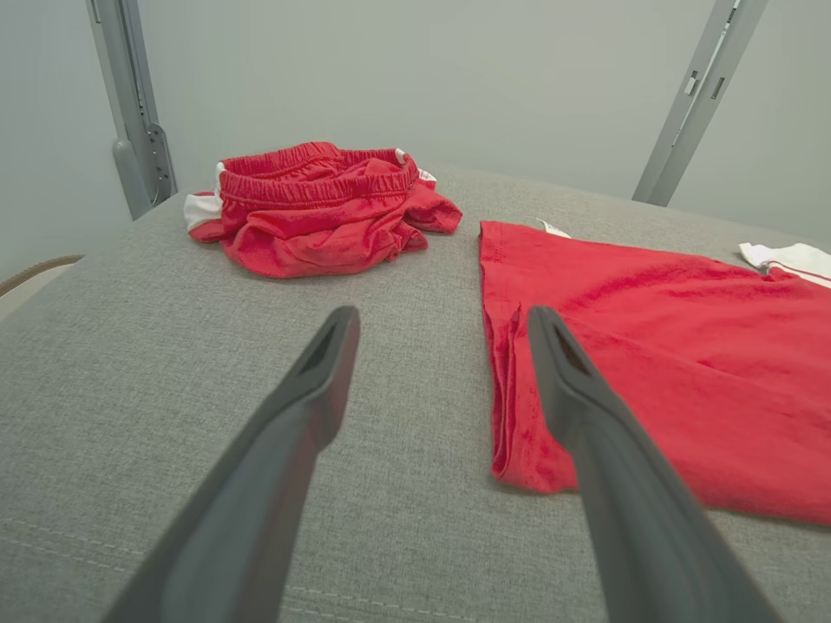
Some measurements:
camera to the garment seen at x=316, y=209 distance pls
About 29.5 centimeters.

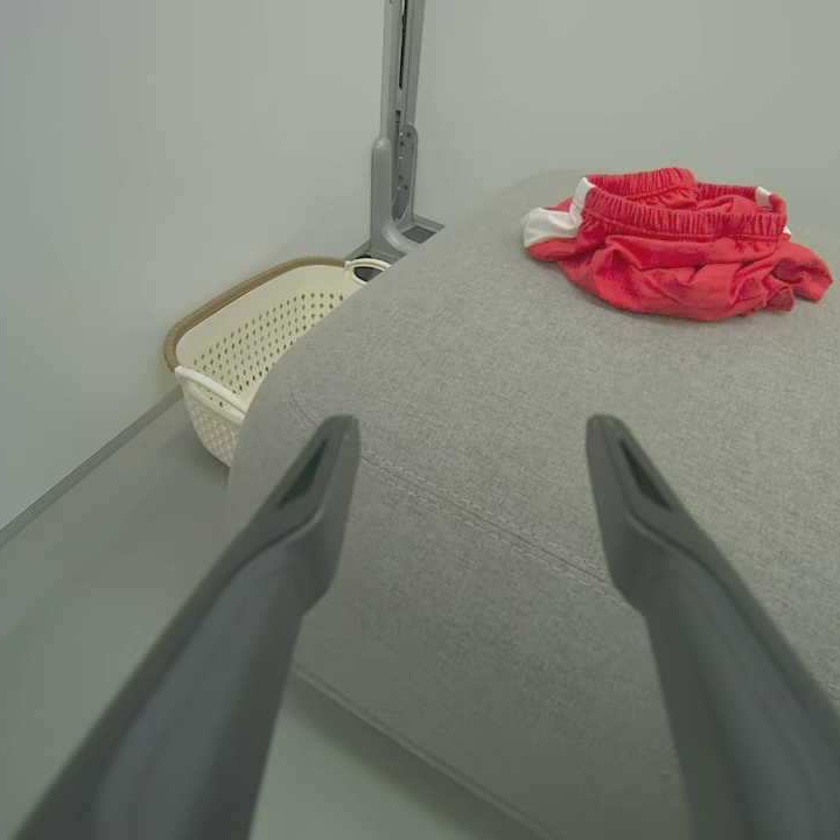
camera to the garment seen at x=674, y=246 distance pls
About 35.8 centimeters.

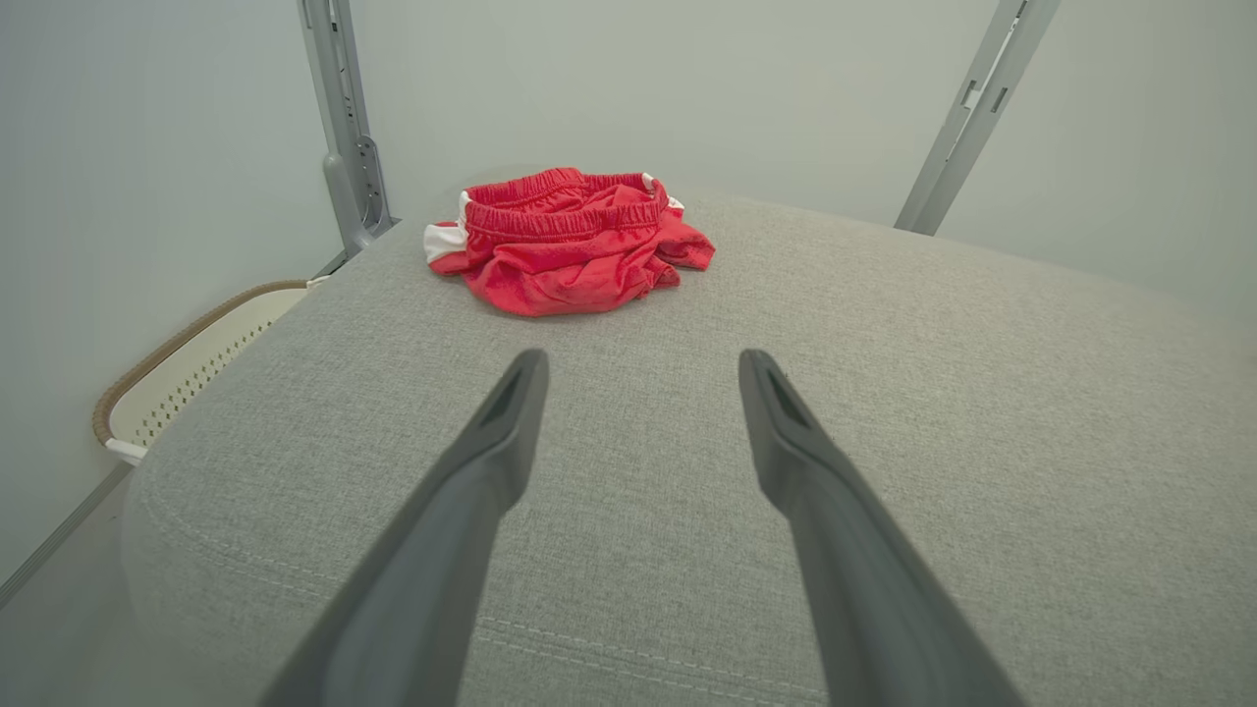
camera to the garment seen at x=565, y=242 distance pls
About 32.3 centimeters.

